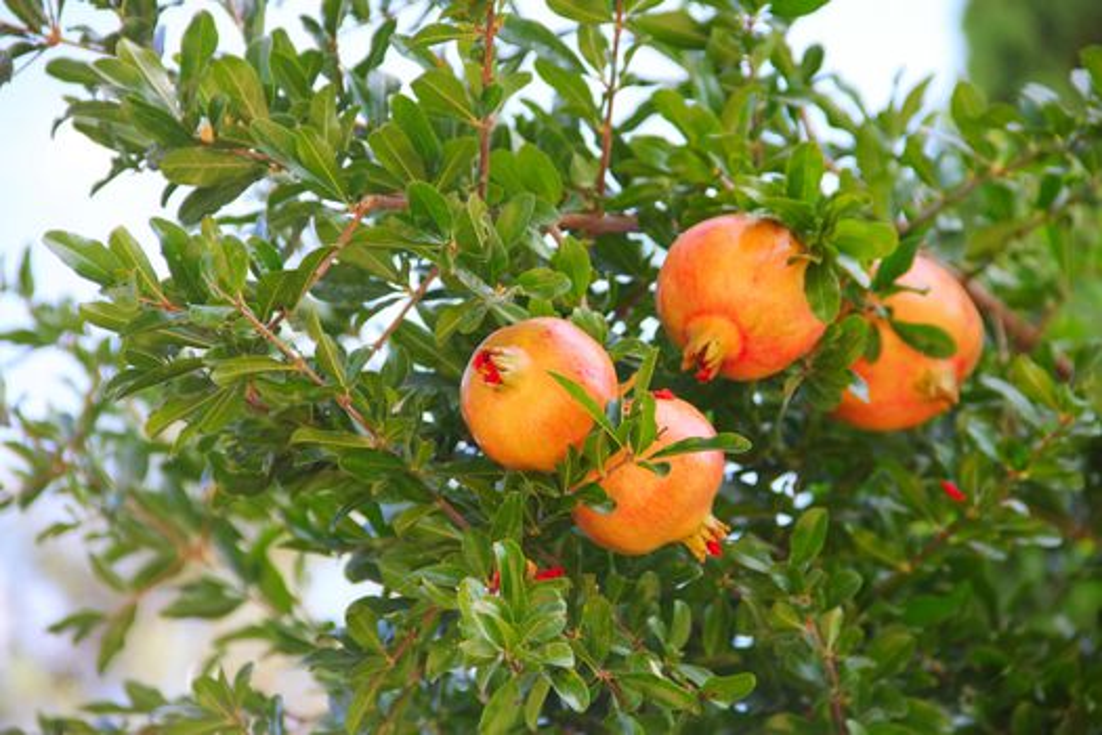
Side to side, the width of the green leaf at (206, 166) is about 0.7 in.
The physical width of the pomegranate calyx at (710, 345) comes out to 1.0 in.
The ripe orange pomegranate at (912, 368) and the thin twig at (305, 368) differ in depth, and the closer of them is the thin twig.
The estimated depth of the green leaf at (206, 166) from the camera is 37.9 in.
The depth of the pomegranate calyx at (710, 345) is 37.9 in.
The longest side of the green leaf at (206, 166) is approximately 1.9 in.
